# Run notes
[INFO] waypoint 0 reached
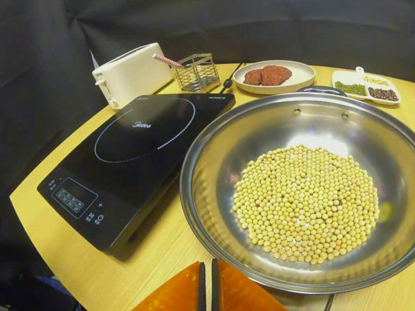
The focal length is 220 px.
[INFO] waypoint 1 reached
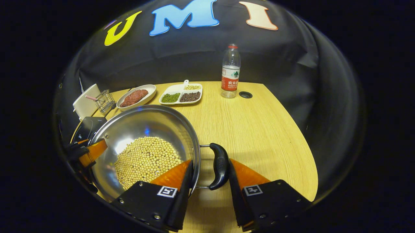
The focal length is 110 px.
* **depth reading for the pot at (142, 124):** 9 inches
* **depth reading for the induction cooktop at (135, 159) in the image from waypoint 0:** 11 inches
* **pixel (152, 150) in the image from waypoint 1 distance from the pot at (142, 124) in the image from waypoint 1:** 3 inches
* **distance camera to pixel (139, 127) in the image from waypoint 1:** 9 inches
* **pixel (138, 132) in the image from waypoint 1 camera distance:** 9 inches
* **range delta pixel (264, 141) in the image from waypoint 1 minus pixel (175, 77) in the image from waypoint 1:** -10 inches
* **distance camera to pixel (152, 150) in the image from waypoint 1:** 8 inches
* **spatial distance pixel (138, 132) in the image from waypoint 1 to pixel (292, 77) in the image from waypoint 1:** 28 inches
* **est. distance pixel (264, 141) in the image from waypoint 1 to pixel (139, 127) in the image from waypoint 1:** 12 inches
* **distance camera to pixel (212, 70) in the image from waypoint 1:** 17 inches
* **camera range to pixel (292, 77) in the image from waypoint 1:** 15 inches
